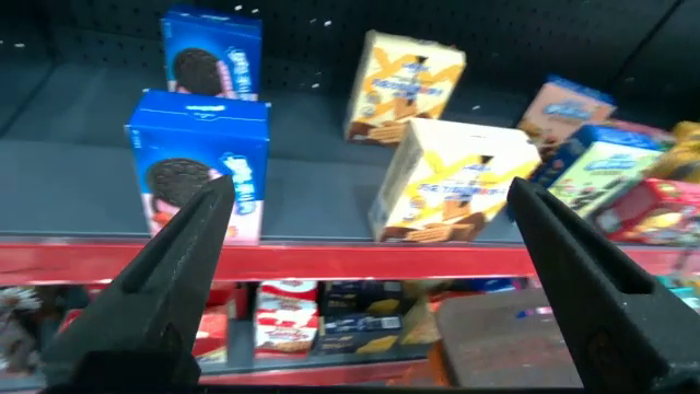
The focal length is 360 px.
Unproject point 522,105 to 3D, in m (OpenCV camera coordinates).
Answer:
(0.313, -0.163, 0.633)

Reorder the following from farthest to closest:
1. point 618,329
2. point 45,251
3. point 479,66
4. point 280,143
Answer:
point 479,66, point 280,143, point 45,251, point 618,329

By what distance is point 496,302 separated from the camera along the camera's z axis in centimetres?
45.0

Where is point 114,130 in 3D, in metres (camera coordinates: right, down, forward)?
(-0.269, -0.076, 0.407)

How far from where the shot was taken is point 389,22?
49.4 cm

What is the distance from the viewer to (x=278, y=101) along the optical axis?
0.522 meters

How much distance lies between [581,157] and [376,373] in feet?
1.891

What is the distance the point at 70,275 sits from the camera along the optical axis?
31.1 cm

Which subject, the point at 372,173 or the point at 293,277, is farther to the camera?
the point at 372,173

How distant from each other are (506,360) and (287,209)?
36.4 cm

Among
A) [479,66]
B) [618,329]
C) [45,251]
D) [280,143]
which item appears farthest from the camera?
[479,66]

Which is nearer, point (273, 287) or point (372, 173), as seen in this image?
point (372, 173)

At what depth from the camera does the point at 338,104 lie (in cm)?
55.1

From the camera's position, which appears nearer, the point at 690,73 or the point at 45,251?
the point at 45,251

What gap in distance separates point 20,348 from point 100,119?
397mm

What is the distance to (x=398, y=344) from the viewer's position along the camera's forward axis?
0.771 metres

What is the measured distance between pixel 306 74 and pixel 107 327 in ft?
1.673

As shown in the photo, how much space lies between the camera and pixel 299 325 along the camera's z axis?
0.602 metres

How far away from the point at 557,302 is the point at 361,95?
0.376 metres

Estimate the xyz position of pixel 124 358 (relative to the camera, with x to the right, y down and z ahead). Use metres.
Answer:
(-0.039, 0.028, 0.062)

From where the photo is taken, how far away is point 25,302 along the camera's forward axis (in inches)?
21.55

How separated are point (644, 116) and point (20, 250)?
968 mm

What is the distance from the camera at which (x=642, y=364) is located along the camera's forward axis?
0.216 feet
